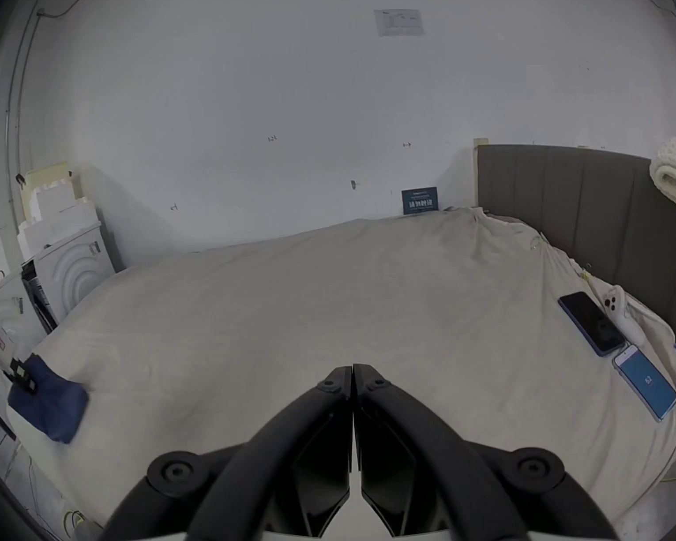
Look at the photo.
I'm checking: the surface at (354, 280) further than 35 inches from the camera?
no
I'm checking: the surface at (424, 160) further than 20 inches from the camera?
yes
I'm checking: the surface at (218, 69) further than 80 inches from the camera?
no
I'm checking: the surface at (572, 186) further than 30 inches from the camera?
no
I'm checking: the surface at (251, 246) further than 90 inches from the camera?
no
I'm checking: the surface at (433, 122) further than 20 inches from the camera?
yes
